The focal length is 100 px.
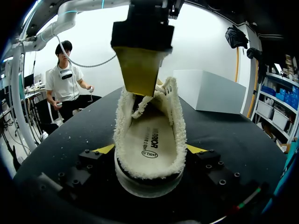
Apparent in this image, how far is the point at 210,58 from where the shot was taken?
3.649 ft

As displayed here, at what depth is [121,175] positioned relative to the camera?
68 millimetres

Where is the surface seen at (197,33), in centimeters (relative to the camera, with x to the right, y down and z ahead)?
(70.9, -117.2, 100.2)

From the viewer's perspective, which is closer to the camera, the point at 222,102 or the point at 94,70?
the point at 222,102

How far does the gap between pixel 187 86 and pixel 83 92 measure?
1.42m

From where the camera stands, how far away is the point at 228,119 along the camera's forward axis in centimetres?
26.9

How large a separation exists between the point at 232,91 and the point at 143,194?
43.5cm

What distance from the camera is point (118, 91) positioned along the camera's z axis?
495 mm

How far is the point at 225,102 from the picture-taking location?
30.9 centimetres

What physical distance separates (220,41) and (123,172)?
188.3 centimetres

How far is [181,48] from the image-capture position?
1122 mm

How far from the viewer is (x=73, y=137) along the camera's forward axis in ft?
0.44

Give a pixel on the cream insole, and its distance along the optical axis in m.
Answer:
[149,140], 0.120 m

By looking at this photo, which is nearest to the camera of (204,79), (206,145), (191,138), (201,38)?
(206,145)

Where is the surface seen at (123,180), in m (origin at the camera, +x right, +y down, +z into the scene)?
(-0.023, 0.060, 0.067)

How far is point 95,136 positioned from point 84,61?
5.417ft

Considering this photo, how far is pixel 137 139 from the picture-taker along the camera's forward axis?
0.12m

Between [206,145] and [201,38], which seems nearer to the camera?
[206,145]
